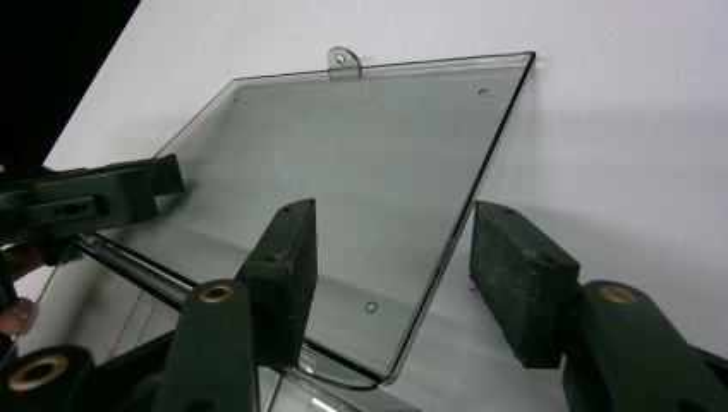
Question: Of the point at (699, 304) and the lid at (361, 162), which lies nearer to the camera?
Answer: point at (699, 304)

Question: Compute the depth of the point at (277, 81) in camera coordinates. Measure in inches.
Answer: 8.8

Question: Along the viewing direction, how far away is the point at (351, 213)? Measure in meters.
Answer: 0.156

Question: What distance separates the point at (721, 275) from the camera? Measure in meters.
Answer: 0.090

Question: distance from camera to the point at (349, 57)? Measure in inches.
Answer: 7.2

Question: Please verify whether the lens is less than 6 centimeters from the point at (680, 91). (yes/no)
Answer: No

